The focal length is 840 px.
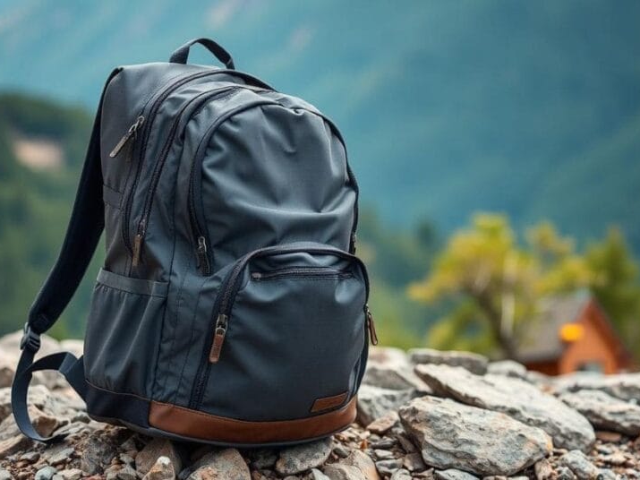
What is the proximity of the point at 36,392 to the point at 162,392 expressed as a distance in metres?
1.33

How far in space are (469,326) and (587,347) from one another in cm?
614

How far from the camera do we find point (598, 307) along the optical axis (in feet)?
90.5

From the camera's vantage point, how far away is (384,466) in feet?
11.3

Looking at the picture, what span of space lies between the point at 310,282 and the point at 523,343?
23.9m

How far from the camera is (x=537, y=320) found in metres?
26.4

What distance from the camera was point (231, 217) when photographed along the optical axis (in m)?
2.99

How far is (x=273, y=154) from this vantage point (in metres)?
3.13

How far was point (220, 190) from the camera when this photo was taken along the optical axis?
2.97 m

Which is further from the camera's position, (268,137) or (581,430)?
(581,430)

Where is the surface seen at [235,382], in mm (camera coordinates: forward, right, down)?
(2945, -295, 501)

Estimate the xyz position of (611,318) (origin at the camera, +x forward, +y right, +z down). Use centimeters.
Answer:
(3668, 1273, 342)

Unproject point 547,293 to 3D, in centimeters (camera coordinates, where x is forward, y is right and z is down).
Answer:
(3305, 894, 209)

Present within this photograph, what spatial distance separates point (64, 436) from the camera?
3539 millimetres

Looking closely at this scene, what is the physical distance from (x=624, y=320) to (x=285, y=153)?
1439 inches

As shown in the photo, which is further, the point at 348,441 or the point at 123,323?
the point at 348,441

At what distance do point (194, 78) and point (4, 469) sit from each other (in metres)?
1.69

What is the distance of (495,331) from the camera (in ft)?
84.4

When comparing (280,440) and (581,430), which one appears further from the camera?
(581,430)

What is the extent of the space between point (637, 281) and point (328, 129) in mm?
42933

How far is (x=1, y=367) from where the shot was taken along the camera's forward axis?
4.49m
